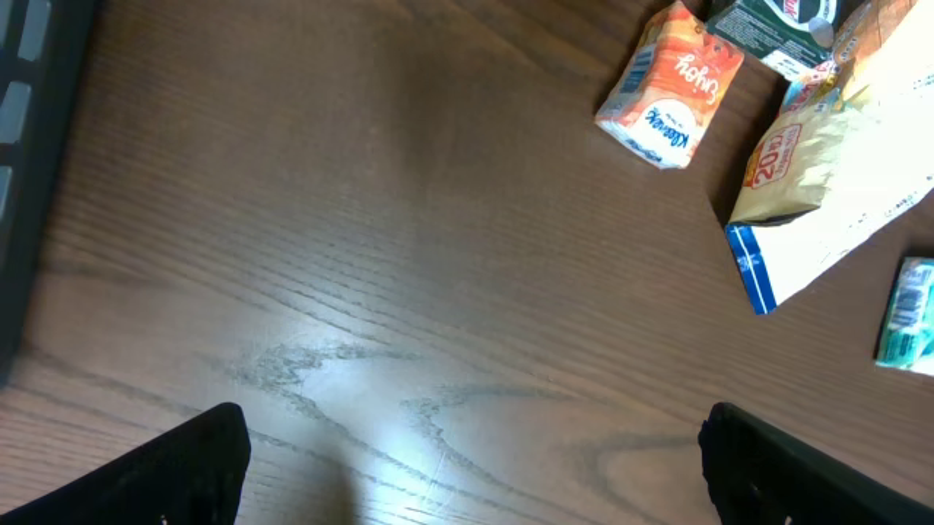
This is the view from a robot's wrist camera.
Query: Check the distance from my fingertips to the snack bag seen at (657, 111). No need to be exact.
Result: about 21 cm
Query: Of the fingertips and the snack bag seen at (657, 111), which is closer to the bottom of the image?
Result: the fingertips
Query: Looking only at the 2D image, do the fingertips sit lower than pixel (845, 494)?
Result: no
